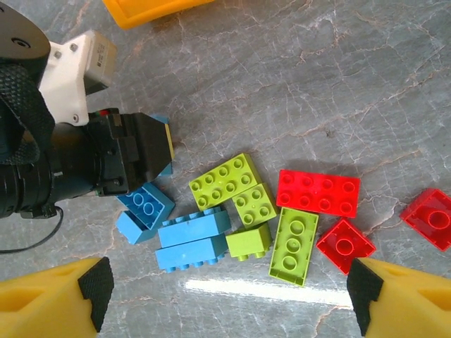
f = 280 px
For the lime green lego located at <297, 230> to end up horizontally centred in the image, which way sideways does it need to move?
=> left
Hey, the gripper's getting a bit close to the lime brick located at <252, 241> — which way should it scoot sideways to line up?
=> right
